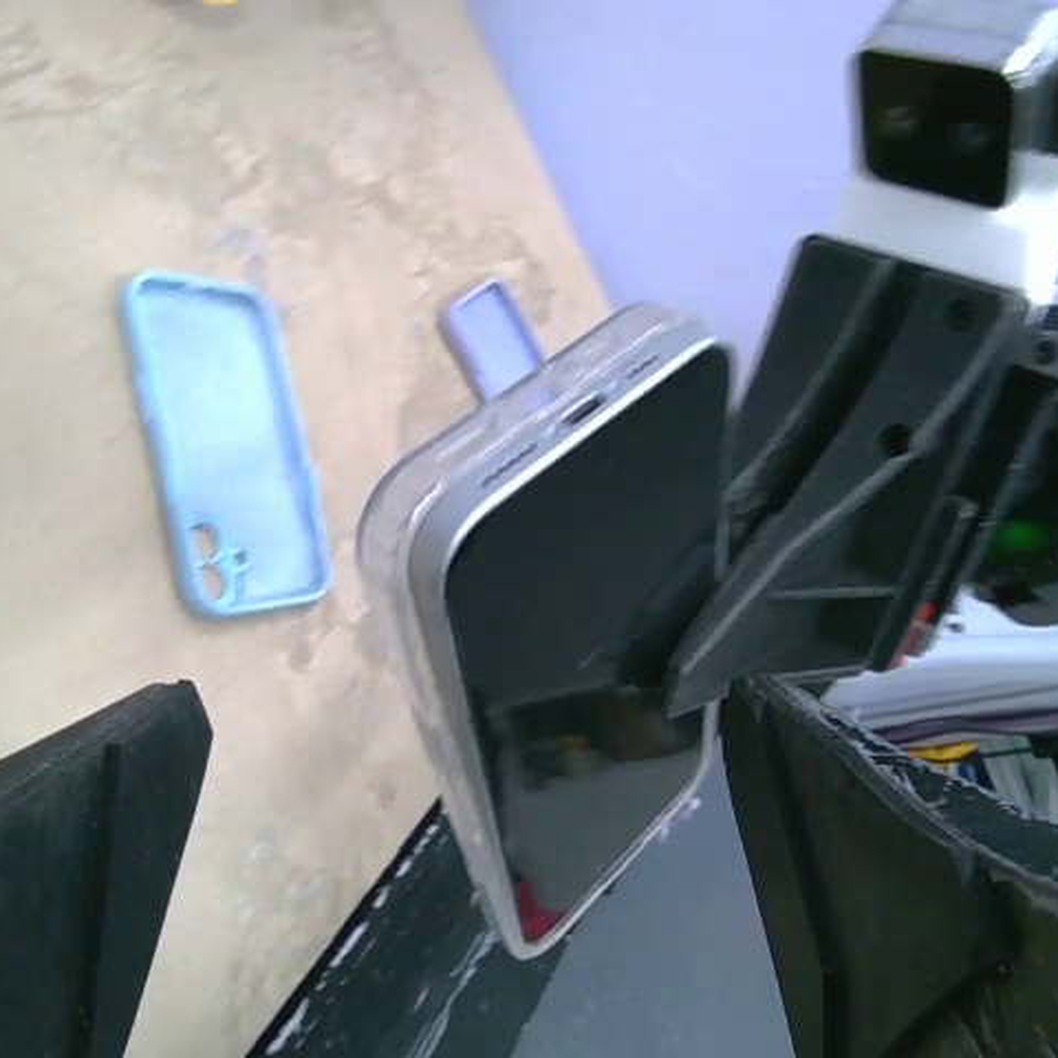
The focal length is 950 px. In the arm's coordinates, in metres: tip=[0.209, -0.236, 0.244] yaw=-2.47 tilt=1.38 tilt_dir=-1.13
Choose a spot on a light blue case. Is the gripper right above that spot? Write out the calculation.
Light blue case: pixel (245, 527)
Going straight down, the gripper lands at: (454, 701)
Gap right in the picture: about 0.107 m, ignoring height (the point only appears left of the landing spot because of the viewpoint)
Gap up in the picture: about 0.142 m
Picture right, in the arm's axes = (cos(yaw), sin(yaw)) = (cos(-2.47), sin(-2.47)) = (-0.783, -0.622)
Picture up, in the arm's axes = (-sin(yaw), cos(yaw)) = (0.622, -0.783)
Move = gap right * picture right + gap up * picture up = 0.107 * (-0.783, -0.622) + 0.142 * (0.622, -0.783) = (0.005, -0.178) m
New position = tip + move = (0.209, -0.236) + (0.005, -0.178) = (0.214, -0.414) m
Distance to move = sqrt(0.005^2 + (-0.178)^2) = 0.178 m
Lined up (within 0.02 m)? 0.178 >= 0.02, so no
